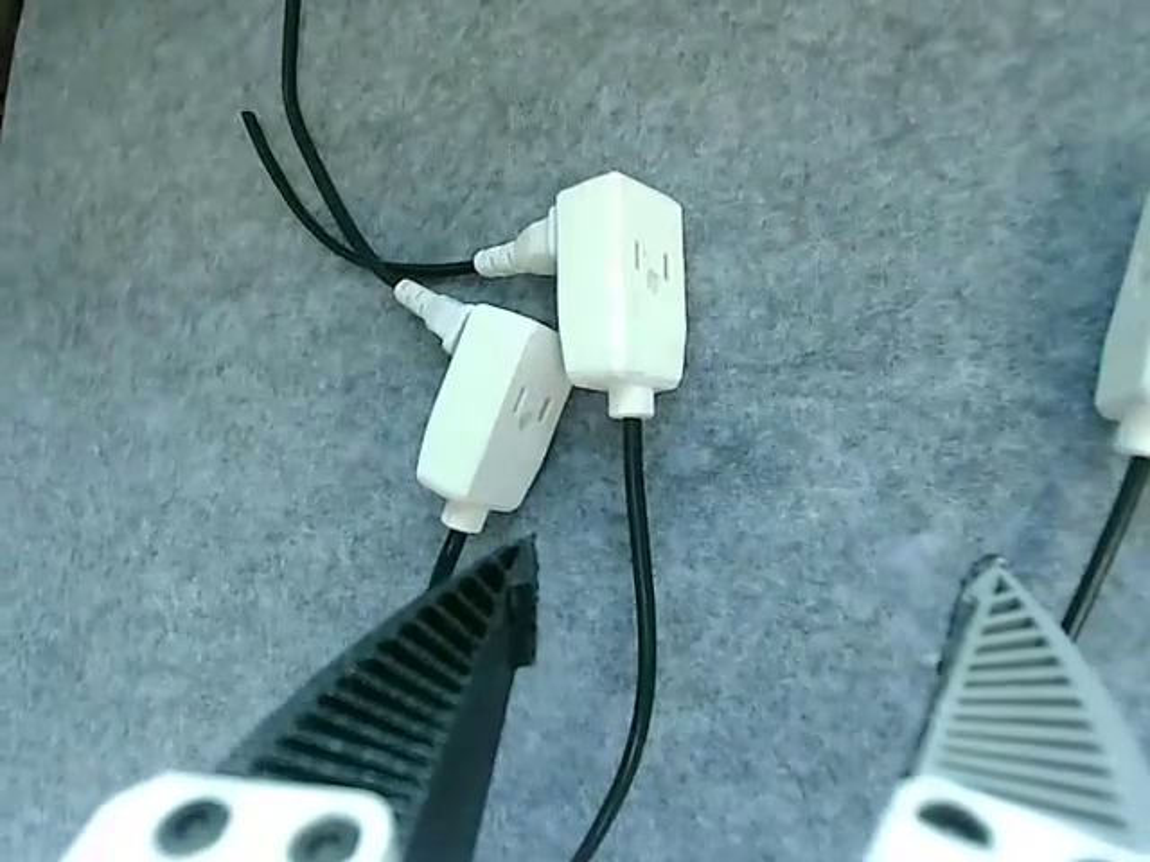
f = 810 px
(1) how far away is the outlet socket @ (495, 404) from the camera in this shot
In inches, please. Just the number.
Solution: 7.3
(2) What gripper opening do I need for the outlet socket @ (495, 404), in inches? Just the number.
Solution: 1.2
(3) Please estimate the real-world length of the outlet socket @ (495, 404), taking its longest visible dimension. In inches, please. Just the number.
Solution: 2.1
